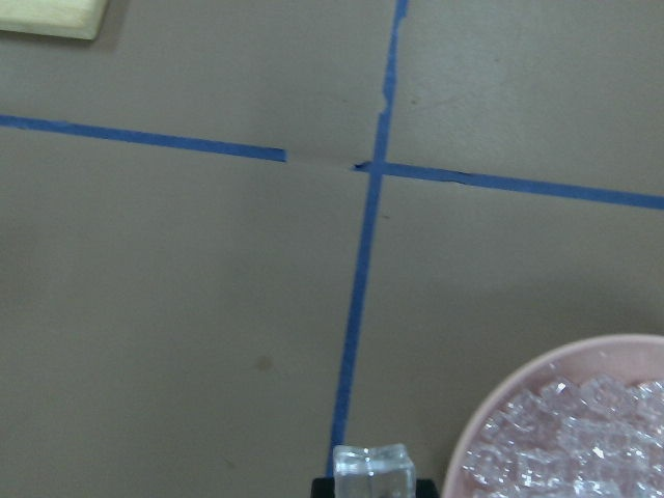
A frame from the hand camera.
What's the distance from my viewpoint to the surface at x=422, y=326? The depth at the surface at x=422, y=326 is 342 millimeters.
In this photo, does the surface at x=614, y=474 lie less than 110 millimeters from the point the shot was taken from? no
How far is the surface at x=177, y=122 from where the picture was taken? The camera sees the surface at x=177, y=122 at a depth of 392 millimeters.
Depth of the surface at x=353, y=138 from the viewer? The distance from the camera to the surface at x=353, y=138 is 378 millimeters.
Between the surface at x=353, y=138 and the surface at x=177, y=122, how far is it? Measured in 3D, the distance from the surface at x=177, y=122 to the surface at x=353, y=138 is 144 millimeters.
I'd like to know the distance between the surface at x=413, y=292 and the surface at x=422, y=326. The 3D distance between the surface at x=413, y=292 and the surface at x=422, y=326 comes to 25 millimeters.
